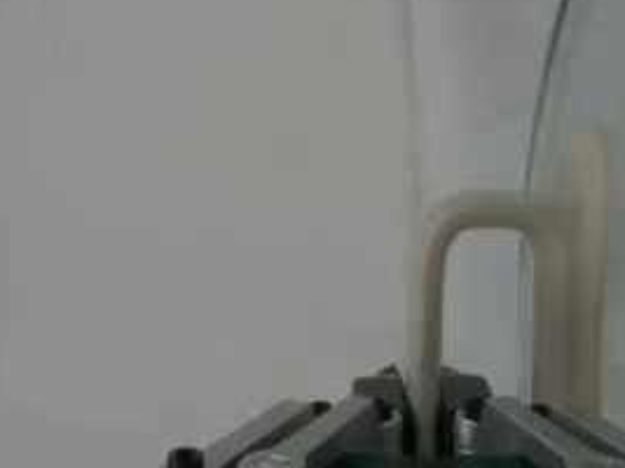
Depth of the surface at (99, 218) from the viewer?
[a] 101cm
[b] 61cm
[b]
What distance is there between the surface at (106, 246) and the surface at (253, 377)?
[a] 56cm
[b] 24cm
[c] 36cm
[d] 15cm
[d]
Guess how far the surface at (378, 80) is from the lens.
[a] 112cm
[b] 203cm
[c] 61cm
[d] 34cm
[c]
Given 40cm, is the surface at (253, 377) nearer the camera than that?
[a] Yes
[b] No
[b]
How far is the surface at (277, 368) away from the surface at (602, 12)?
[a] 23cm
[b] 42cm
[b]
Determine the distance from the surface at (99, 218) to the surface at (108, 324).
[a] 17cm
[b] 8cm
[b]
